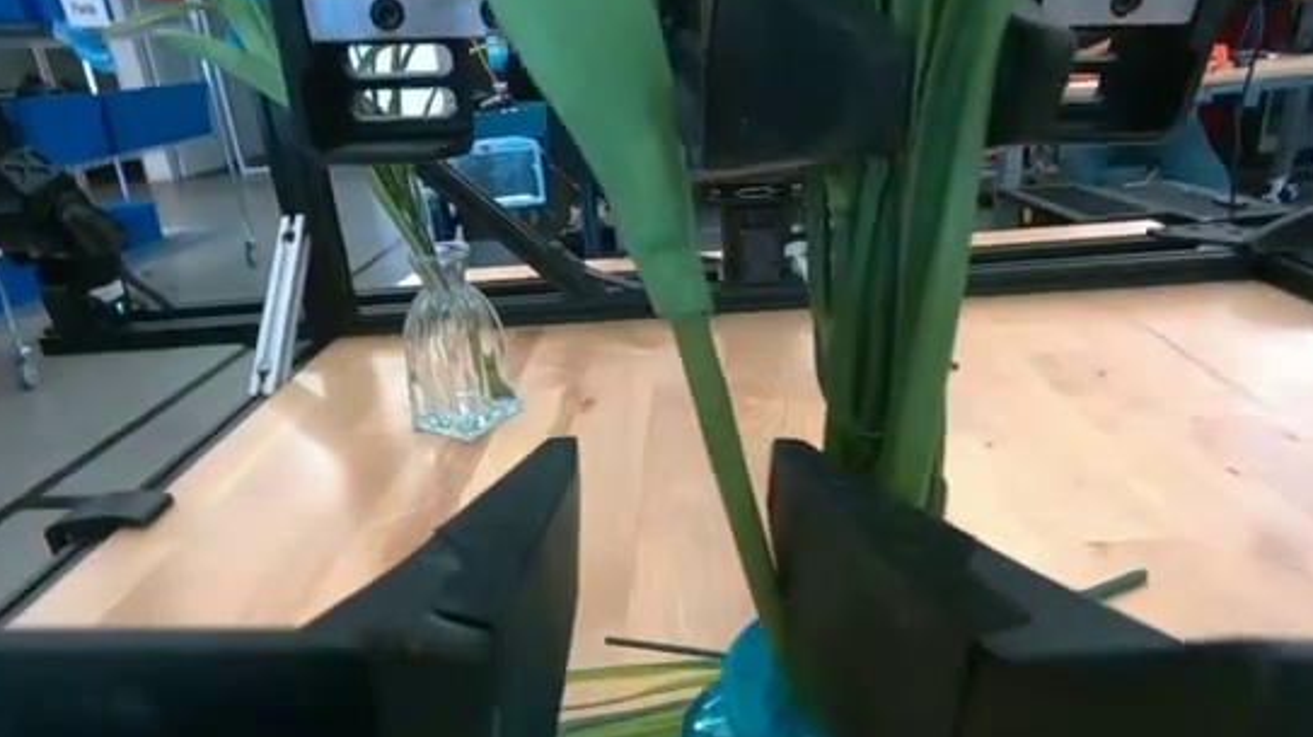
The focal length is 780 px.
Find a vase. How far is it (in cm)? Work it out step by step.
Pixel: (455, 351)
Opposite edges: (430, 258), (472, 439)
Apparent size = sqrt((472 - 430)^2 + (439 - 258)^2) = 186 px
True size: about 11.1 cm
Depth = focal length * true size / apparent size = 780 * 11.1 / 186 = 46.5 cm
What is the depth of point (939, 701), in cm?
6.3
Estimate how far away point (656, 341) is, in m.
0.582
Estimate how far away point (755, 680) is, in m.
0.107
